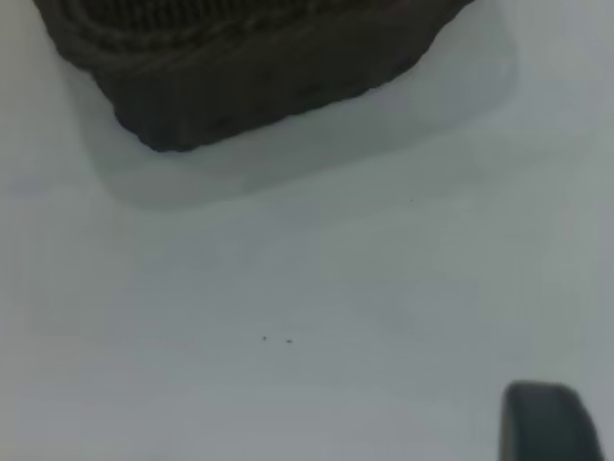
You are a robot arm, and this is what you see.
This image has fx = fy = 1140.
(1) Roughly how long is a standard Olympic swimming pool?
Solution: A standard Olympic swimming pool is 50 metres long.
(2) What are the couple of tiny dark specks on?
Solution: The tiny dark specks are on the pale, smooth surface.
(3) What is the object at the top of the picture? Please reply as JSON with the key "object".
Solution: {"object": "dark woven basket"}
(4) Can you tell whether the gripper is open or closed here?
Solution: I can't tell for sure, because only one dark fingertip-like shape shows at the edge of the photo.
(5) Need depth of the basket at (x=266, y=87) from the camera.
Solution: I'd estimate 0.451 m.
